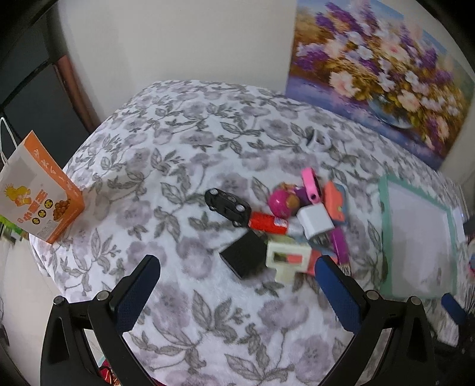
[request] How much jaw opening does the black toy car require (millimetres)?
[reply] 34 mm
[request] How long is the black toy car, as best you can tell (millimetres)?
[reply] 72 mm
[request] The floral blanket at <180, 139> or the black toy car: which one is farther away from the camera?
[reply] the floral blanket
